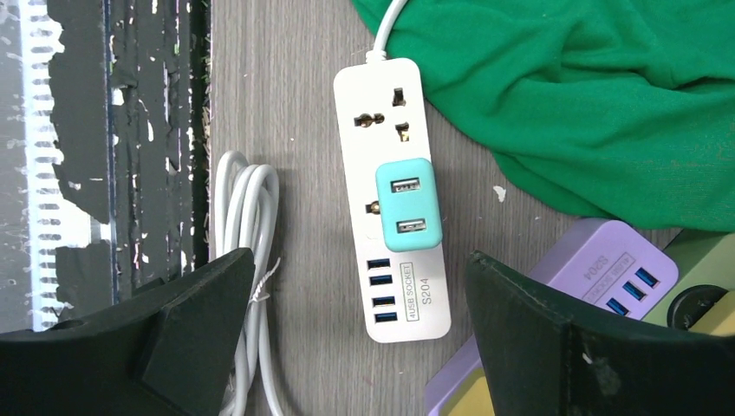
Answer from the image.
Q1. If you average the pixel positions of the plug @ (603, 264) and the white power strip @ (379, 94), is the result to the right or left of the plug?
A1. Left.

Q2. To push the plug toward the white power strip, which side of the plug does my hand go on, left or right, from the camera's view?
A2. Right.

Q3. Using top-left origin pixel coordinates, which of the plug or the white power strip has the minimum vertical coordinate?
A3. The white power strip.

